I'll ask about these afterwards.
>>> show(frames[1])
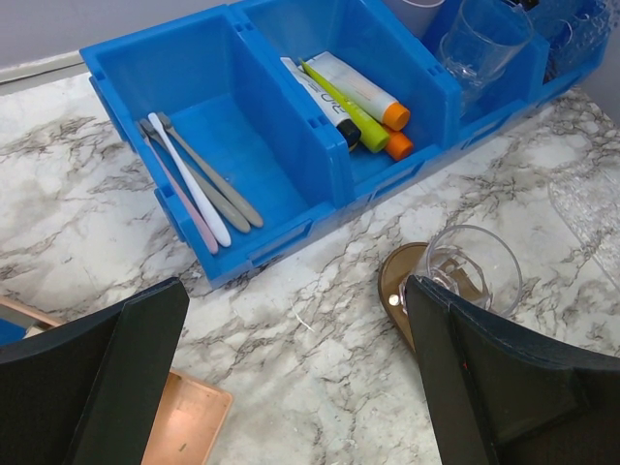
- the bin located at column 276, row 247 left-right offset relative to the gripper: left 0.028 m
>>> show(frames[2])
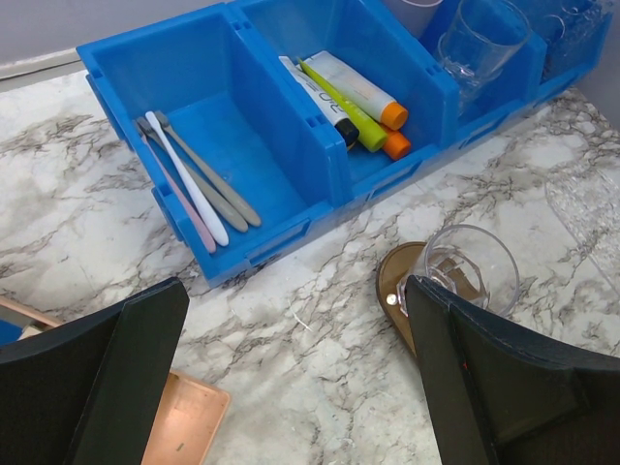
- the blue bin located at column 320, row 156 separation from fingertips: 0.221 m
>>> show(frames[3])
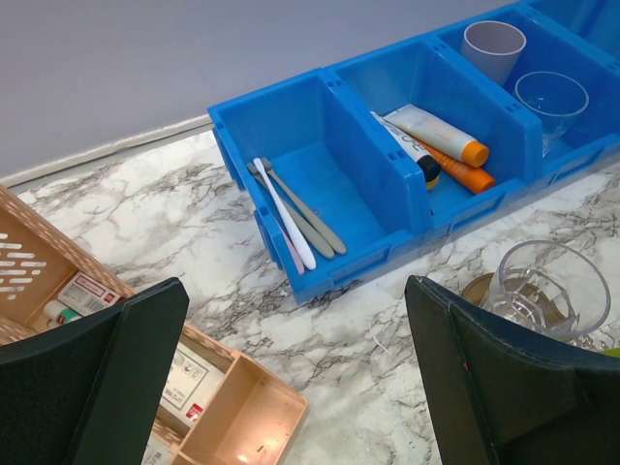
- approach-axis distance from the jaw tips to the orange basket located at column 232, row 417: 0.018 m
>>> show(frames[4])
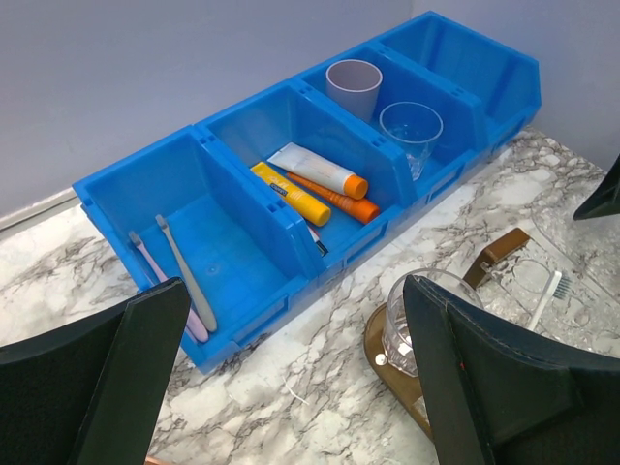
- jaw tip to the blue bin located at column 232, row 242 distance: 0.358 m
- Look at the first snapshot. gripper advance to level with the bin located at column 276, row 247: 0.150 m
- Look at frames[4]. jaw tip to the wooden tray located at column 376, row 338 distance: 0.275 m
